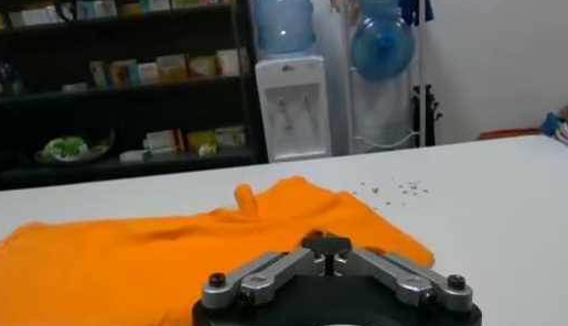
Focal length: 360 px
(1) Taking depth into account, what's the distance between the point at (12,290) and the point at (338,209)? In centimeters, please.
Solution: Straight line: 37.8 centimeters.
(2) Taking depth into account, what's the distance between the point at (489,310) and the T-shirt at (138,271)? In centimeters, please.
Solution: Straight line: 35.6 centimeters.
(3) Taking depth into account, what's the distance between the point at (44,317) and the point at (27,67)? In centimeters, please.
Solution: Straight line: 212.0 centimeters.
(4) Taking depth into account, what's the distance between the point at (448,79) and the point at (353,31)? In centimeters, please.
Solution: Straight line: 65.6 centimeters.
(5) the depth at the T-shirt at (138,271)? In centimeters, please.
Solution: 41.6 centimeters, roughly.
